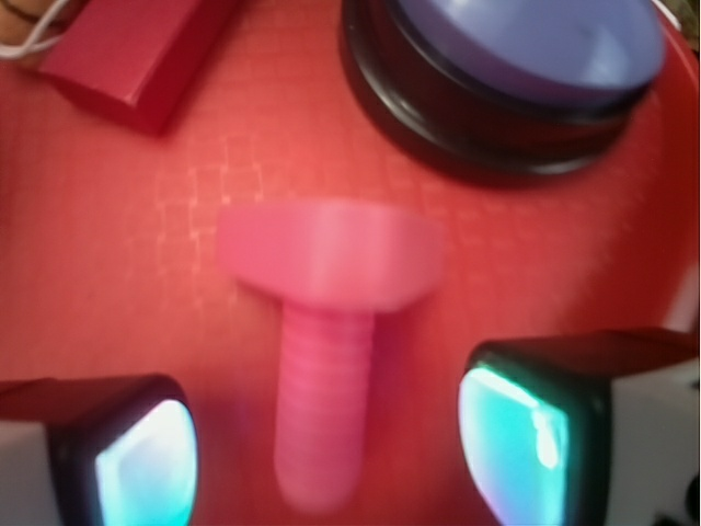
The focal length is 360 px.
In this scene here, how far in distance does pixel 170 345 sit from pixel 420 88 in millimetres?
82

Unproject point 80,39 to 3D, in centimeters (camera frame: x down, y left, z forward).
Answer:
(-5.5, 6.1, 8.0)

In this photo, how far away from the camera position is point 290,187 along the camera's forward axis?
92 mm

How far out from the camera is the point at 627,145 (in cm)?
10.0

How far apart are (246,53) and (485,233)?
82 mm

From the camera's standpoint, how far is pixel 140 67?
79 mm

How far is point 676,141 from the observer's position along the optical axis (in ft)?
0.33

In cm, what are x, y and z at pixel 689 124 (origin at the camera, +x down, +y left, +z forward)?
(-4.6, -11.3, 10.0)

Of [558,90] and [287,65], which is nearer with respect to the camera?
[558,90]

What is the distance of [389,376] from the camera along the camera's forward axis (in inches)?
3.36

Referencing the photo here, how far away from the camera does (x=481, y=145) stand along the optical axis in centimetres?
8.5

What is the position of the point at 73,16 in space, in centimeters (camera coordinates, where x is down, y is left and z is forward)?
(-6.7, 6.9, 8.7)

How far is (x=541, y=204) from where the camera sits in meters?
0.10

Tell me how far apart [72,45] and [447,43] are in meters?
0.09

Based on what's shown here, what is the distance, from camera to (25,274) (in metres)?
0.08

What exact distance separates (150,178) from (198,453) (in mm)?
68

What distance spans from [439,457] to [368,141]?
3.16 inches

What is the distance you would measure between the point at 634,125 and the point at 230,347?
0.437 ft

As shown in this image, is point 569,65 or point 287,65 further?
point 287,65

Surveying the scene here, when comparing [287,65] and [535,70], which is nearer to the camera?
[535,70]

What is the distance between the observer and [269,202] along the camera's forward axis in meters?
0.09
